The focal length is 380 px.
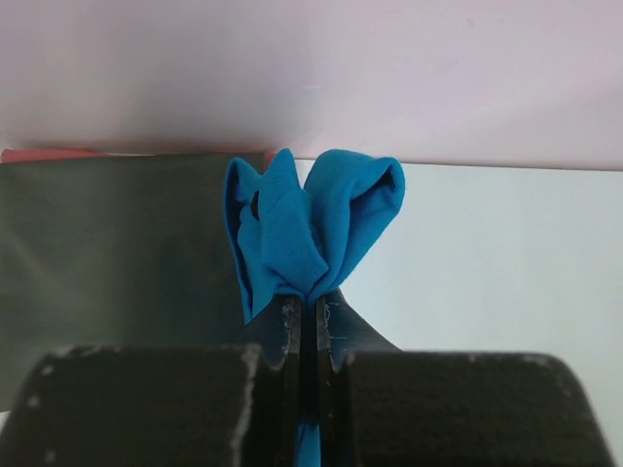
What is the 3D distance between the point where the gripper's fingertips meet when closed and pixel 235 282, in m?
0.192

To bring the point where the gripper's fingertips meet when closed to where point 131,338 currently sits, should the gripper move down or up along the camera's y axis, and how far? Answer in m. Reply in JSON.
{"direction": "down", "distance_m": 0.067}

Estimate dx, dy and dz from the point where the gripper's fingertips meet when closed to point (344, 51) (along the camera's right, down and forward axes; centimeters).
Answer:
(2.4, -13.3, 9.0)

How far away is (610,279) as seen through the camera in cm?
47.0

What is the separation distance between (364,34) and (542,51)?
12.6cm

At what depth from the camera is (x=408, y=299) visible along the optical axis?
40.6 cm

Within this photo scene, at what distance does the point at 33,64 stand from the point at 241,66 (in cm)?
12.7

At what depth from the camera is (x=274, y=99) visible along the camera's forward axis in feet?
0.957

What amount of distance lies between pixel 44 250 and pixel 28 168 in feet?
0.236

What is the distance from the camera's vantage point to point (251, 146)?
1.229 feet

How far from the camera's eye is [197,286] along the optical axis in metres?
0.322

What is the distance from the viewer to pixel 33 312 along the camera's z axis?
294mm

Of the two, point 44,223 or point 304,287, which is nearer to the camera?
point 304,287

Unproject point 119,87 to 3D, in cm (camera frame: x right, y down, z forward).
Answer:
(-13.3, -10.1, 26.3)

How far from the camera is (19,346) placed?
287 millimetres

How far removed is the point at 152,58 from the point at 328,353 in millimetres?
233

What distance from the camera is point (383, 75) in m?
0.268

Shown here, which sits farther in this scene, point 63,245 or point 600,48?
point 63,245

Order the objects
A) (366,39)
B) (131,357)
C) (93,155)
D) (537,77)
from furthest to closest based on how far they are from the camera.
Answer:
(93,155) > (537,77) > (366,39) > (131,357)

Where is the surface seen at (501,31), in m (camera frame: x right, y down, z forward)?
(0.118, -0.123, 0.229)

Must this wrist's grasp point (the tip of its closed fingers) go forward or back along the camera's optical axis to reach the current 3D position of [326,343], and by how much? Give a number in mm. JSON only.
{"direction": "back", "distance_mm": 70}

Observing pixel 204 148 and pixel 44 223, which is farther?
pixel 204 148

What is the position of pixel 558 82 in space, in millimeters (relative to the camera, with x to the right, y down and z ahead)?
(193, -116, 290)

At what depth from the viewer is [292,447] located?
68 millimetres

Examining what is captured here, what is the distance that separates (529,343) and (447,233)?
0.513 feet

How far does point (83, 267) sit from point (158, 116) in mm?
137

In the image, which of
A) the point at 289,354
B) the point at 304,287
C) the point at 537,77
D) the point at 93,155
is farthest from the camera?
the point at 93,155
